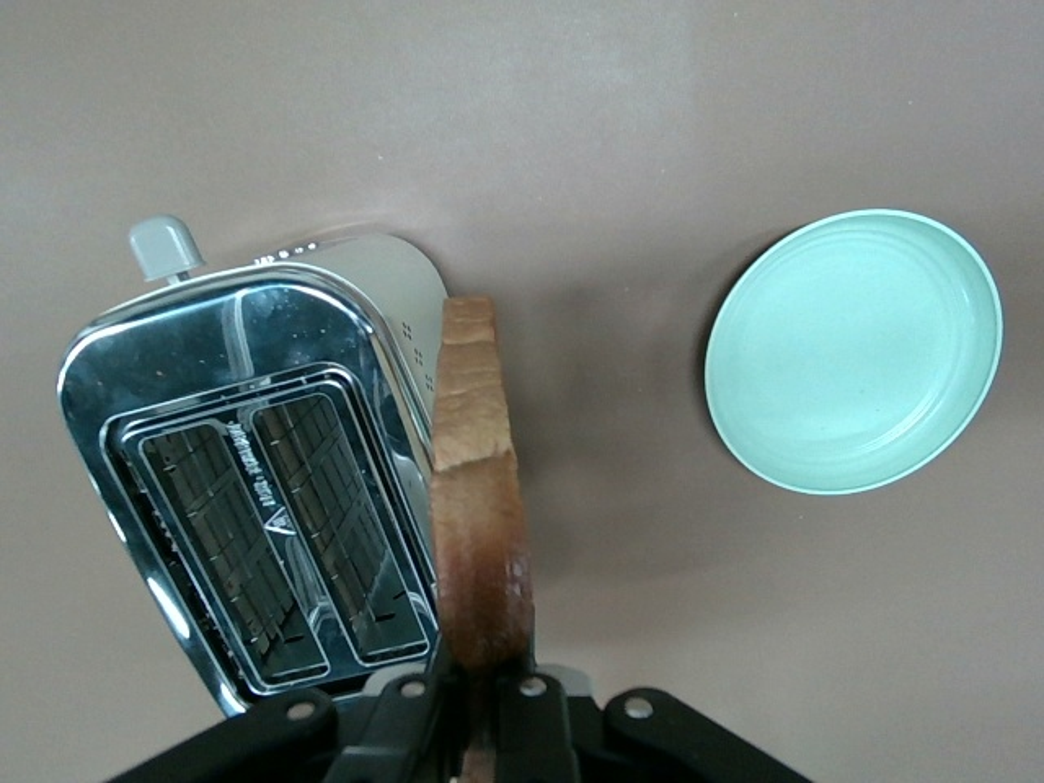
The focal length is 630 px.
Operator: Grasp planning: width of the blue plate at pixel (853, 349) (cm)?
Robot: 20.0 cm
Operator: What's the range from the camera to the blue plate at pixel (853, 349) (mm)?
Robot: 440 mm
